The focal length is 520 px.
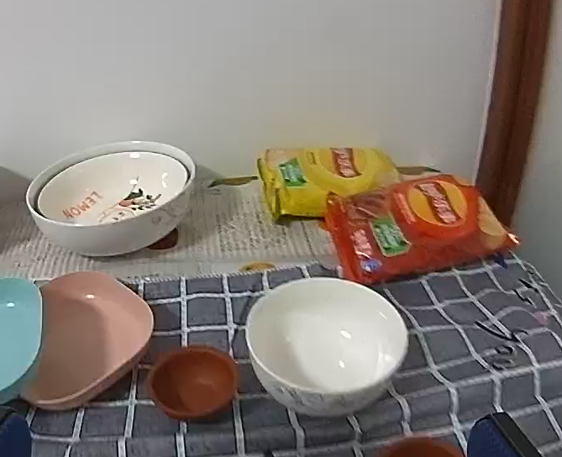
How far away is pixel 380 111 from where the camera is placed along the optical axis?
70.0 centimetres

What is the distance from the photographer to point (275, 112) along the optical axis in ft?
2.22

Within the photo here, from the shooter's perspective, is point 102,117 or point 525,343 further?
point 102,117

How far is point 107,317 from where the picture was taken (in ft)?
1.52

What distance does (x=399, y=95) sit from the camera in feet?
2.27

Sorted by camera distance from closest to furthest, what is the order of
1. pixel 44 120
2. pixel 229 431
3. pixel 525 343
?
pixel 229 431
pixel 525 343
pixel 44 120

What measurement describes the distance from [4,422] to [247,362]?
0.35 meters

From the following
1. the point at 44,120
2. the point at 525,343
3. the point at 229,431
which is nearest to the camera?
the point at 229,431

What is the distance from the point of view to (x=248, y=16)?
0.60 meters

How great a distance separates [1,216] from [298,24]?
463 millimetres

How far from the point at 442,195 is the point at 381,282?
116mm

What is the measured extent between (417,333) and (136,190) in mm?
388

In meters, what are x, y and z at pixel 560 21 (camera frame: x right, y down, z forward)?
(0.369, -0.277, 0.573)

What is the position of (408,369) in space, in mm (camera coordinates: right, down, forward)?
(112, 120, 429)

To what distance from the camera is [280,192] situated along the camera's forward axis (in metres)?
0.58

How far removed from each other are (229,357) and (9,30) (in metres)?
0.47

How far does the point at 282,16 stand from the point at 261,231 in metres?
0.27

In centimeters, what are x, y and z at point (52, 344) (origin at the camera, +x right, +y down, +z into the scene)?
(-20.9, 10.4, 43.3)

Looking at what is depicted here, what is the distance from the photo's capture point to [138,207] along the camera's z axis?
612mm

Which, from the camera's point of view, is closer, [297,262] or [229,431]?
[229,431]

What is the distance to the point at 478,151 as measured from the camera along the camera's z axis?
0.76 meters

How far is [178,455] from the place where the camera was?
1.115 feet

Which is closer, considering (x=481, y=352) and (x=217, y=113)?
(x=481, y=352)
